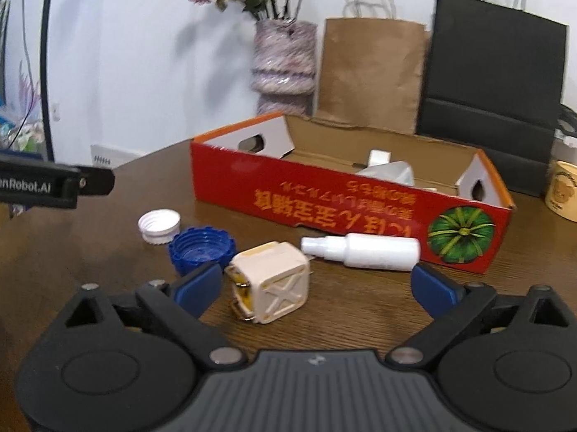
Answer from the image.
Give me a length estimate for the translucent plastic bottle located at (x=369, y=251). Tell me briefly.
Estimated 9.9 centimetres.
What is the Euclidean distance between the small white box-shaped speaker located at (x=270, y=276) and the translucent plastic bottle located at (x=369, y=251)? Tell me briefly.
About 9.7 centimetres apart.
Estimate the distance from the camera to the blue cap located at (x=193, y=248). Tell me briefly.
Somewhere near 23.8 centimetres.
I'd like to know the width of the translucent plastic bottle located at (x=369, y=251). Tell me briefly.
Around 2.8 centimetres, I'd say.
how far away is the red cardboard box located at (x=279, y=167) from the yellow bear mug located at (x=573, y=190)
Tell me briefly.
45.7 centimetres
